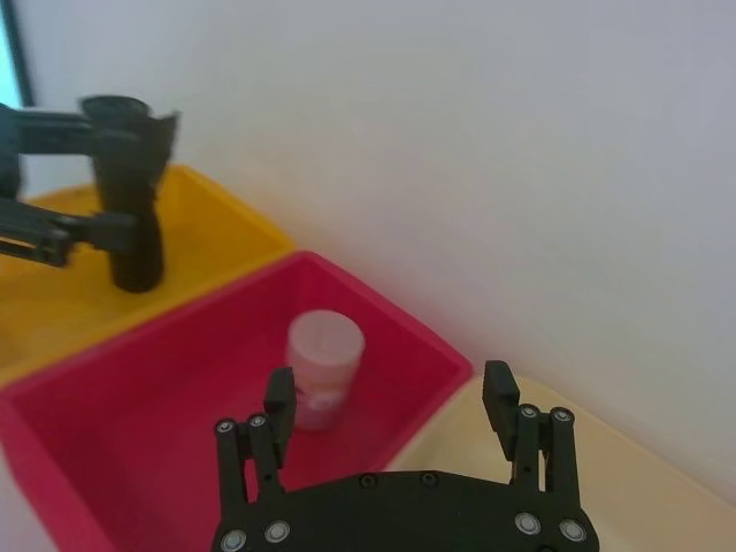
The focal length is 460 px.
**Question:** is the spot at 662,138 more distant from the lens than the spot at 133,36
**Answer:** no

**Question:** Say whether the spot at 418,481 is located less than 6.2 in from the camera that shot this.
**Answer:** yes

**Question:** what is distance of the spot at 90,183 to the camera
**Answer:** approximately 15.9 in

**Question:** Next: depth of the spot at 74,51 minus depth of the spot at 606,427.
**Answer:** approximately 12.5 in

**Question:** Please tell me the depth of the spot at 688,297 as seen from the camera.
**Answer:** approximately 10.8 in

